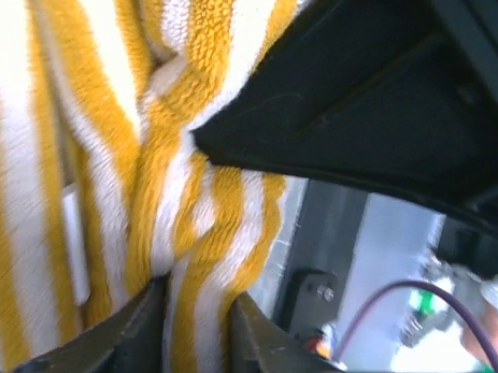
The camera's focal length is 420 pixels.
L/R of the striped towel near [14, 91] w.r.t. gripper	Left
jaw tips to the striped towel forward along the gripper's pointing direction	2 cm
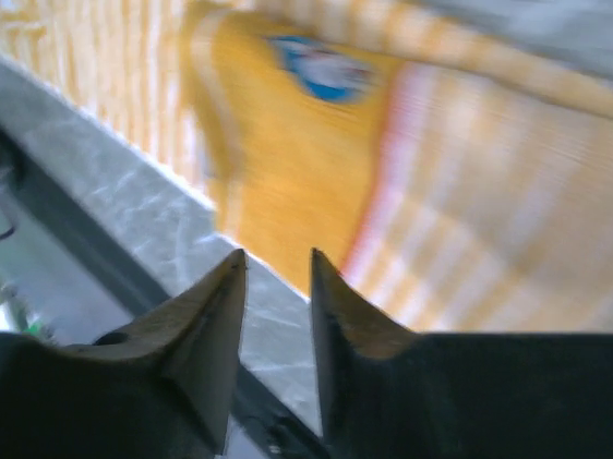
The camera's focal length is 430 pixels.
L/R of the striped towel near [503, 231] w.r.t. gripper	Right
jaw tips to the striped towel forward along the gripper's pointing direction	3 cm
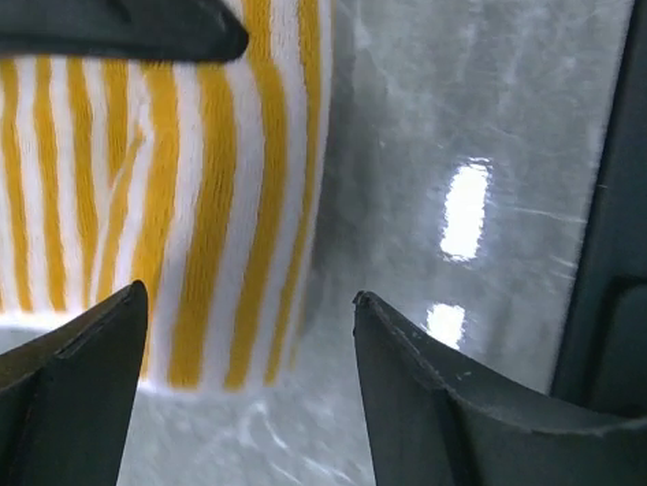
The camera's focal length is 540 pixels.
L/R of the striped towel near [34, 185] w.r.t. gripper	Left
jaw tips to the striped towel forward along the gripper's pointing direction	8 cm
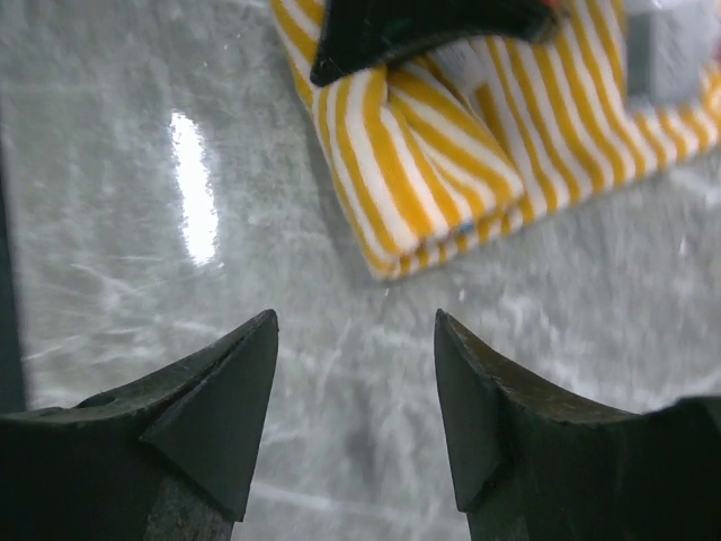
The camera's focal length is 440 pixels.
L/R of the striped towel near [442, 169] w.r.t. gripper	Right
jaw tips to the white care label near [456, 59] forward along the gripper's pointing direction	18 cm
